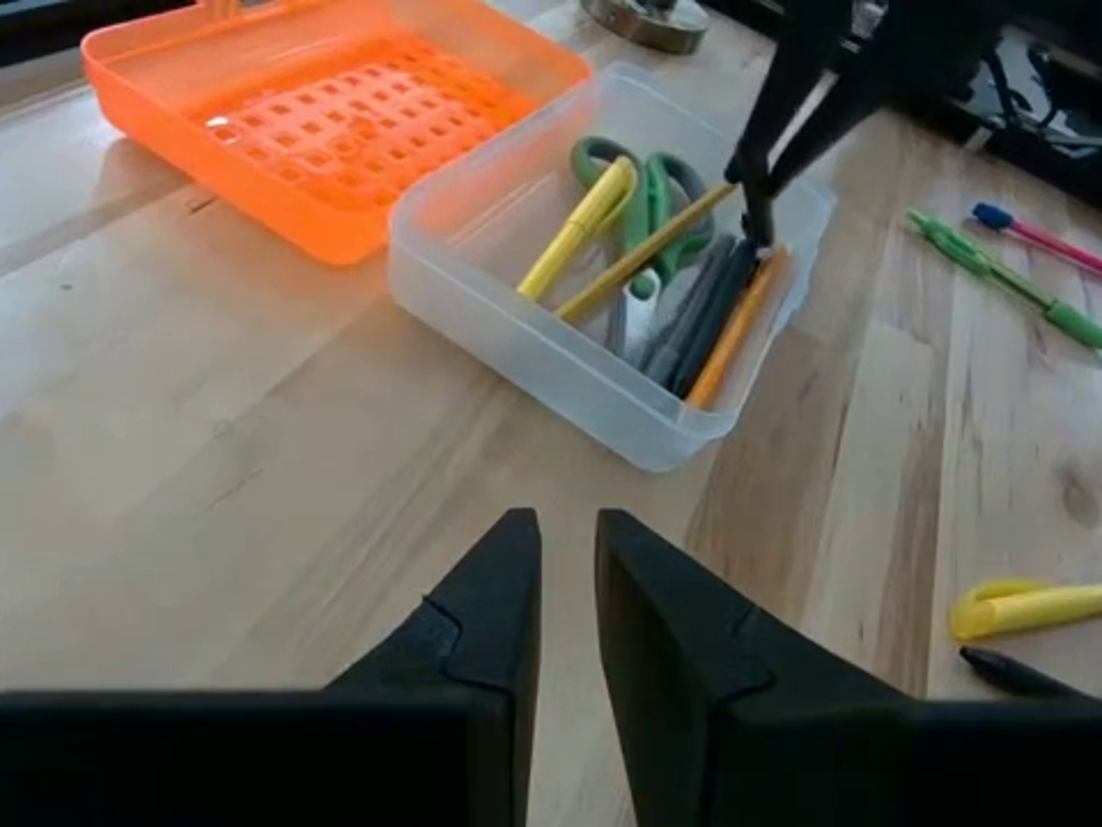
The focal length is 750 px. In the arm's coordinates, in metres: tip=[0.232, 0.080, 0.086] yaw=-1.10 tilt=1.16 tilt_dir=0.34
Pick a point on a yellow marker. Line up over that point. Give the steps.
Yellow marker: pixel (1004, 605)
Where the gripper would land: (442, 775)
Offset right in the image: about 0.188 m
Offset up in the image: about 0.070 m
Image right, in the arm's axes = (cos(yaw), sin(yaw)) = (cos(-1.10), sin(-1.10)) = (0.454, -0.891)
Image up, in the arm's axes = (-sin(yaw), cos(yaw)) = (0.891, 0.454)
Move = offset right * image right + offset up * image up = 0.188 * (0.454, -0.891) + 0.070 * (0.891, 0.454) = (0.148, -0.136) m
New position = tip + move = (0.232, 0.080) + (0.148, -0.136) = (0.380, -0.056) m
Length of the move = sqrt(0.148^2 + (-0.136)^2) = 0.201 m
Lined up to begin with (within 0.02 m)? 0.201 >= 0.02, so no
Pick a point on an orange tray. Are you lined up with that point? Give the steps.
Orange tray: pixel (306, 99)
Where the gripper would land: (442, 775)
Offset right in the image: about -0.087 m
Offset up in the image: about 0.277 m
Image right, in the arm's axes = (cos(yaw), sin(yaw)) = (cos(-1.10), sin(-1.10)) = (0.454, -0.891)
Image up, in the arm's axes = (-sin(yaw), cos(yaw)) = (0.891, 0.454)
Move = offset right * image right + offset up * image up = -0.087 * (0.454, -0.891) + 0.277 * (0.891, 0.454) = (0.207, 0.203) m
New position = tip + move = (0.232, 0.080) + (0.207, 0.203) = (0.439, 0.283) m
Length of the move = sqrt(0.207^2 + 0.203^2) = 0.290 m
Lined up (within 0.02 m)? 0.290 >= 0.02, so no
